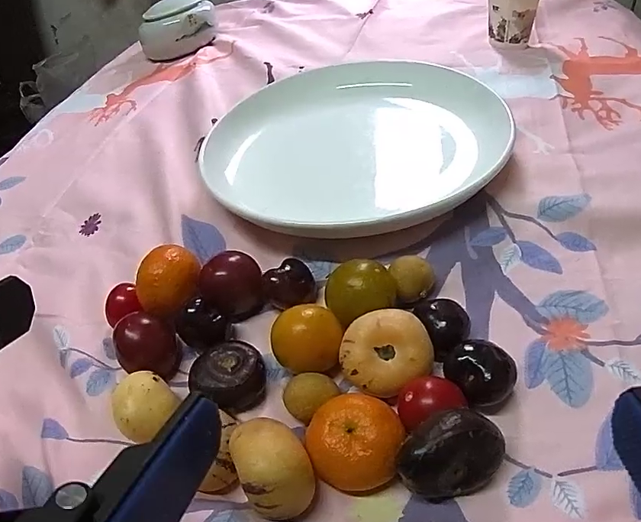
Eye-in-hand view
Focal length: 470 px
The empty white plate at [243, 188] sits 37.2 centimetres from the camera.
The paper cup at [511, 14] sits 47.4 centimetres from the camera.
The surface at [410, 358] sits 21.8 centimetres from the camera.
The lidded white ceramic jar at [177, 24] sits 65.1 centimetres from the camera.
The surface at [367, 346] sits 22.4 centimetres from the camera.
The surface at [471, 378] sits 20.6 centimetres from the camera.
